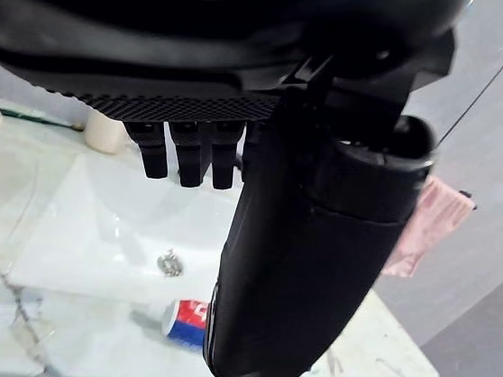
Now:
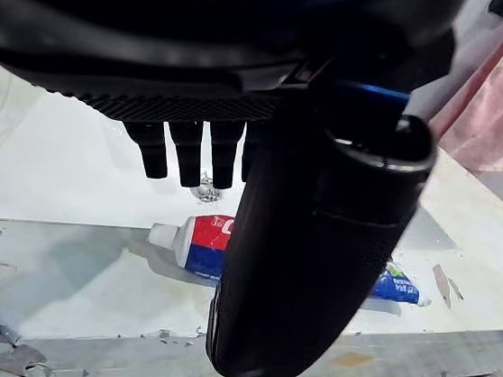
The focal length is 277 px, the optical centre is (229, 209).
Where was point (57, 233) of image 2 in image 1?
[81, 302]
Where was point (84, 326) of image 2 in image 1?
[101, 371]
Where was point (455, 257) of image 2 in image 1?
[343, 342]
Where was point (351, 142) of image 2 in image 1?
on the gripper
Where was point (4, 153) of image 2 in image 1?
[38, 234]
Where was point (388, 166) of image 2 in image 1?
on the gripper
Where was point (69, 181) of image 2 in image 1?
[86, 261]
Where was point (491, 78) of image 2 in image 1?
hidden
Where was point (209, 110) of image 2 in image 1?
on the gripper
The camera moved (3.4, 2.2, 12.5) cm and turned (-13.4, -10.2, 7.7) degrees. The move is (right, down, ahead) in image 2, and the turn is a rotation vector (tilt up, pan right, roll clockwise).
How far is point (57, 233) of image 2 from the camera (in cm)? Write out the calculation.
Same point in image 1: (81, 302)
Lens distortion: small
Without the rotation = (81, 302) rotated by (13.4, 10.2, -7.7) degrees = (153, 244)
Shift in x = 153 - 57 = 96 px
Pixels from centre = 153 - 229 = -76 px
Depth = (focal length * move right - pixels from centre * move ahead) / shift = (277 * 3.4 - (-76) * 12.5) / 96 = (941.8 - (-950)) / 96 = 1891.8 / 96 = 19.7 cm
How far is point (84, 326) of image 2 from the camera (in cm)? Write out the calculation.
Same point in image 1: (101, 371)
Lens distortion: small
Without the rotation = (101, 371) rotated by (13.4, 10.2, -7.7) degrees = (181, 297)
Shift in x = 181 - 84 = 97 px
Pixels from centre = 181 - 229 = -48 px
Depth = (focal length * move right - pixels from centre * move ahead) / shift = (277 * 3.4 - (-48) * 12.5) / 97 = (941.8 - (-600)) / 97 = 1541.8 / 97 = 15.9 cm
